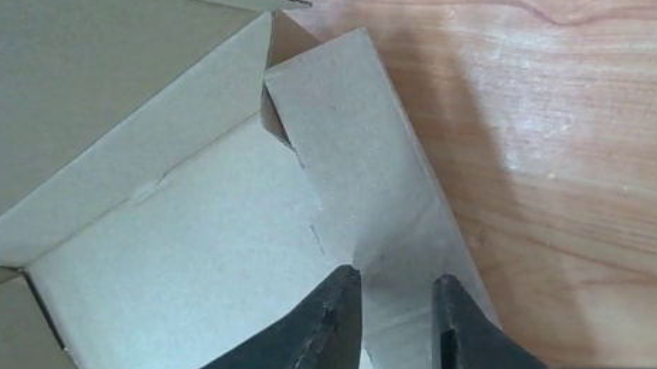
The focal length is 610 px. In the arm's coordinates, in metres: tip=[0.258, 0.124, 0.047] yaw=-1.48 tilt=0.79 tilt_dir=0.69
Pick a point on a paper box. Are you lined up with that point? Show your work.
Paper box: pixel (101, 133)
Spot straight below the gripper: (418, 267)
Offset right in the picture ≈ -0.110 m
Offset up in the picture ≈ 0.031 m
Picture right, in the arm's axes = (cos(yaw), sin(yaw)) = (cos(-1.48), sin(-1.48)) = (0.091, -0.996)
Picture up, in the arm's axes = (-sin(yaw), cos(yaw)) = (0.996, 0.091)
Move = offset right · picture right + offset up · picture up = -0.110 · (0.091, -0.996) + 0.031 · (0.996, 0.091) = (0.021, 0.112) m
Target = tip + move = (0.258, 0.124) + (0.021, 0.112) = (0.279, 0.236) m
Distance to move = √(0.021² + 0.112²) = 0.114 m
Lined up (within 0.02 m)? 0.114 ≥ 0.02, so no
